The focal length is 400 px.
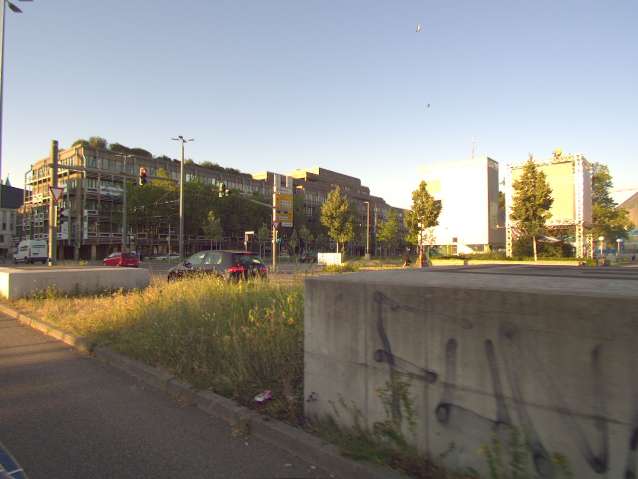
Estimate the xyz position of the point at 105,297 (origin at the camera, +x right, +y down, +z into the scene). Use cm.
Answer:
(-609, 161, 1104)

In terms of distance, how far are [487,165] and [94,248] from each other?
68036mm

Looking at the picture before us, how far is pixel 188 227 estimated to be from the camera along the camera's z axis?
78033 mm

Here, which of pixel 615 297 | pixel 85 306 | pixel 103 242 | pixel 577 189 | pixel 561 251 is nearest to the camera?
pixel 615 297

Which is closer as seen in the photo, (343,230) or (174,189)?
(343,230)

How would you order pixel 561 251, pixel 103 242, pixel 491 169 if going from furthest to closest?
pixel 103 242
pixel 491 169
pixel 561 251

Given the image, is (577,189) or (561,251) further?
(577,189)

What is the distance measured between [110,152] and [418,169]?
5877cm

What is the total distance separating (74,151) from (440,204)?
229ft

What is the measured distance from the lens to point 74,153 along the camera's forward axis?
7064 centimetres

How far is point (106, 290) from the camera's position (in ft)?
37.5

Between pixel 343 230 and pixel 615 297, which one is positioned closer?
pixel 615 297

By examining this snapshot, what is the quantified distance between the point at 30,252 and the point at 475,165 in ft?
180

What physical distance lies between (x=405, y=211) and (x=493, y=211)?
3084cm

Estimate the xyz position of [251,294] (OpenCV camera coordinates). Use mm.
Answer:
(-1341, 1052, 7807)

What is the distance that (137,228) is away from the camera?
245 ft

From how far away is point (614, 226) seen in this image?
8225cm

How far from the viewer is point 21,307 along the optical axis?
29.2ft

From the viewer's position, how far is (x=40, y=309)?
850cm

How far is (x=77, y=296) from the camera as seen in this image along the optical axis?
35.4ft

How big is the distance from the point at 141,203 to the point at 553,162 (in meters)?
62.3

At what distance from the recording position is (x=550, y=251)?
3255 cm

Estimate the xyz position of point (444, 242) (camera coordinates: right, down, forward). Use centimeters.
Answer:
(1701, 47, 5510)
